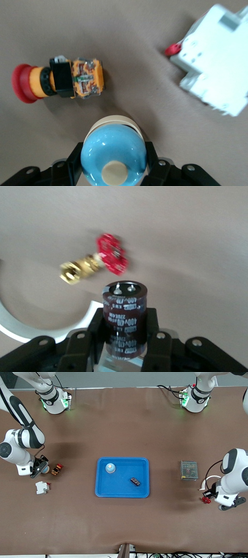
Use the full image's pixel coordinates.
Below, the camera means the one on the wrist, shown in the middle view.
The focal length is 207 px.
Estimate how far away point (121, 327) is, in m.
0.13
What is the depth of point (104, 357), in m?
0.27
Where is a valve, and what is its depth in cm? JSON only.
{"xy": [96, 264], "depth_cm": 24.7}
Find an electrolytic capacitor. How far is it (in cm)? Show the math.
Pixel: (124, 317)
Endpoints: (125, 280), (125, 359)
Apparent span = 359 - 280 = 79 px
Actual span ≈ 5.2 cm
Distance = focal length · actual span / apparent span = 207 · 5.2 / 79 = 13.6 cm
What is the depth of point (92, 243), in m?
0.27
